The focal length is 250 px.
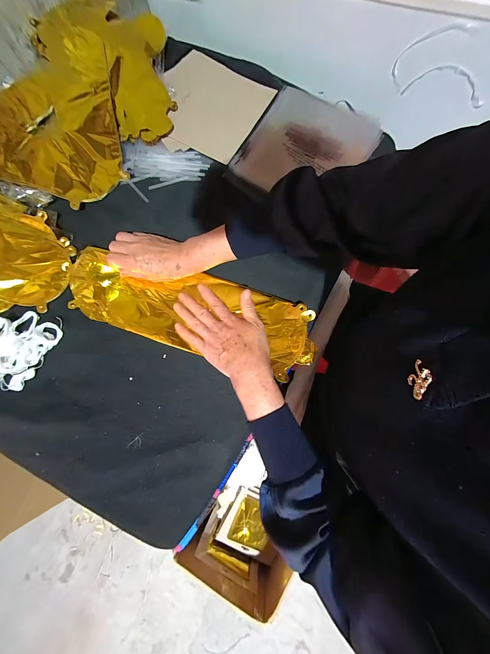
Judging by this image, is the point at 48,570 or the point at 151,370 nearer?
the point at 151,370

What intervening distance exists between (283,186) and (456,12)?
0.47 meters

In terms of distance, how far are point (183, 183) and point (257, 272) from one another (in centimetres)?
23.2

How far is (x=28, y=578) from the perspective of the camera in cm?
93.1

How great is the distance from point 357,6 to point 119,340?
0.74 meters

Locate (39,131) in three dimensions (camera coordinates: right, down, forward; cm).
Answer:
(-39.2, -37.2, 43.6)

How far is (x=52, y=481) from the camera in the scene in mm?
353

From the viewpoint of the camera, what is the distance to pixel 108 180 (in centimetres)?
44.1

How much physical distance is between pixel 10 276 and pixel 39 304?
0.203ft

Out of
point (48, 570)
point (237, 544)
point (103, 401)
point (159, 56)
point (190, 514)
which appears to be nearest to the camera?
point (190, 514)

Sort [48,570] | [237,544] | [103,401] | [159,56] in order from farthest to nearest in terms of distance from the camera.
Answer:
[48,570] → [237,544] → [159,56] → [103,401]

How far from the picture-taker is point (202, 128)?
50.7 centimetres

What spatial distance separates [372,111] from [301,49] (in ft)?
0.71

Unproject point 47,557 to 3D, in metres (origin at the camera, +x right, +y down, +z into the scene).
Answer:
(-0.768, 0.884, 0.955)

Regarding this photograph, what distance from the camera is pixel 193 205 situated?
0.44 m

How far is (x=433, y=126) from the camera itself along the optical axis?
57.0 centimetres

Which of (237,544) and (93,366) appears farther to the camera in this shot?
(237,544)

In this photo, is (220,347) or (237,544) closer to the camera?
(220,347)

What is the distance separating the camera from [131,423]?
0.37 m

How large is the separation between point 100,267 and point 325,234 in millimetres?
350

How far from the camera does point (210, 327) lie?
37.9cm

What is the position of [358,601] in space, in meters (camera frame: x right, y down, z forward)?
(0.094, 0.230, 0.220)

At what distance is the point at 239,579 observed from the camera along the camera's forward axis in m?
0.72
